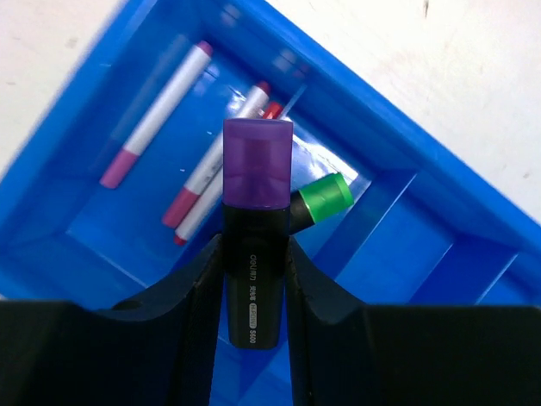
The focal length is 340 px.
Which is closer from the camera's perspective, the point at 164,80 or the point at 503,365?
the point at 503,365

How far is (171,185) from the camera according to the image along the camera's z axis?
244 millimetres

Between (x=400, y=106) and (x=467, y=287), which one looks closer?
(x=467, y=287)

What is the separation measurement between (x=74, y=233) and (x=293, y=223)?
159mm

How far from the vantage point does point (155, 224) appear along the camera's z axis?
0.246 meters

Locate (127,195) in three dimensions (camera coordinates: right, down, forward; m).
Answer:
(-0.104, -0.006, 0.243)

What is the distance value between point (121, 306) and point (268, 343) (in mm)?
89

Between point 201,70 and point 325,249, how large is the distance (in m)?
0.154

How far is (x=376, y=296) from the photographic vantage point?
0.259 meters

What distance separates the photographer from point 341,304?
0.255ft

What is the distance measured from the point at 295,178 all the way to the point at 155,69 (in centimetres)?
11.6

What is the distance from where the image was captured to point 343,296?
85mm

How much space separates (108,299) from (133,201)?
2.77 inches

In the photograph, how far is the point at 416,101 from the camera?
0.250 meters

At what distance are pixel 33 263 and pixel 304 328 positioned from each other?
0.193m

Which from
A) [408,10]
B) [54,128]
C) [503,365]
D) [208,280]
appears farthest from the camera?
[408,10]

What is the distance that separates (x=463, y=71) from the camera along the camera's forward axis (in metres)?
0.248

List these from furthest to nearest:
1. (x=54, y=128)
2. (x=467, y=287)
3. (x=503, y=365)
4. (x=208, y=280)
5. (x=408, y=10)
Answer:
(x=408, y=10), (x=467, y=287), (x=54, y=128), (x=208, y=280), (x=503, y=365)

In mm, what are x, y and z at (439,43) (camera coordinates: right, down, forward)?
(124, -116, 245)

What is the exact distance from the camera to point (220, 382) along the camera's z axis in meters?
0.212

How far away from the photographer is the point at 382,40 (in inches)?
9.60

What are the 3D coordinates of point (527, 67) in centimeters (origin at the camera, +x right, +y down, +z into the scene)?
(19.1, -10.0, 24.9)
